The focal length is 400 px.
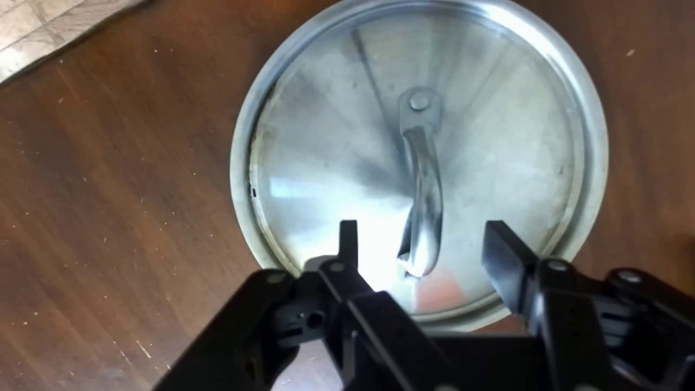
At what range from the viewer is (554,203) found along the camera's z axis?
0.21 meters

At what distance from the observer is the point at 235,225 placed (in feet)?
0.75

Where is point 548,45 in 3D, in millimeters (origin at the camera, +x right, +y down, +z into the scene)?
(91, -69, 182)

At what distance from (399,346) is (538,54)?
161 millimetres

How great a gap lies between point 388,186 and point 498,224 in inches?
2.61

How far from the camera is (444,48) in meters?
0.18

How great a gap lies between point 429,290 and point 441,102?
0.356 ft

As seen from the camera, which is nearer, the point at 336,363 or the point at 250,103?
the point at 336,363

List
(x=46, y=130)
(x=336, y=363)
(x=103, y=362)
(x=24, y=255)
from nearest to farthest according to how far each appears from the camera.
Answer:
(x=336, y=363) → (x=46, y=130) → (x=24, y=255) → (x=103, y=362)

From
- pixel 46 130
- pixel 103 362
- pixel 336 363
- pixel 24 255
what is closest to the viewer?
pixel 336 363

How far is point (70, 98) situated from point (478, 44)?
0.678 feet

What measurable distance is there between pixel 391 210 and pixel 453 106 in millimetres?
62

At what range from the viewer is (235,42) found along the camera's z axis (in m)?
0.19

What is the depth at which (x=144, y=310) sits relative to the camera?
254mm

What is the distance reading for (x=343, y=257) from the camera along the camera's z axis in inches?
5.16

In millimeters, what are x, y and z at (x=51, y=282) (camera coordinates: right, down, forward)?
(-186, 53, 249)

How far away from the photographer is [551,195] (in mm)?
210

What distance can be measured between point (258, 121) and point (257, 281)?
0.361 ft

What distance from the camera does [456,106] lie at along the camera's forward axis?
0.637 feet

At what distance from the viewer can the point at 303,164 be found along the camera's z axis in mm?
209

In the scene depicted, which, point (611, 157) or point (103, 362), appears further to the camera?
point (103, 362)

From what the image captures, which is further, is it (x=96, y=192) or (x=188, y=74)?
(x=96, y=192)

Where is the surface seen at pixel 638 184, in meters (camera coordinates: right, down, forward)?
(0.153, -0.007, 0.210)
